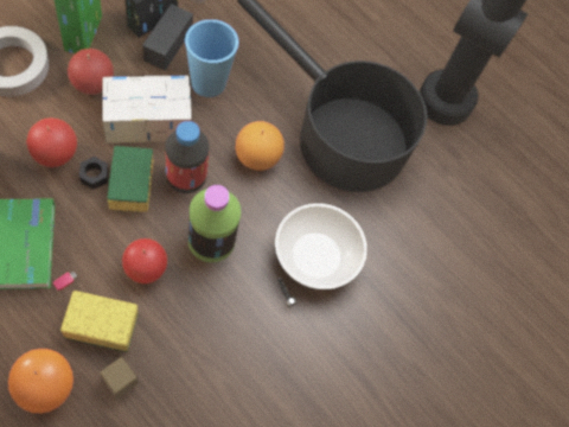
Input: Report the depth value at the block at pixel (167, 37).
Output: 117.3 centimetres
Input: What's the distance from my viewpoint to the nut at pixel (94, 165)?
Output: 109.6 centimetres
Input: Depth ordering question: the spot at pixel (75, 295) in front of the spot at pixel (292, 13) relative to the camera? Reply YES or NO.
Output: YES
Input: Roughly how far is the block at pixel (167, 37) from the spot at pixel (292, 13) in the actual scene?
Output: 22.5 centimetres
Input: please estimate depth for the spot at pixel (369, 100)
Output: 120.7 centimetres
Input: Distance between the nut at pixel (94, 165) and the sponge at pixel (100, 322) please
Output: 24.5 centimetres
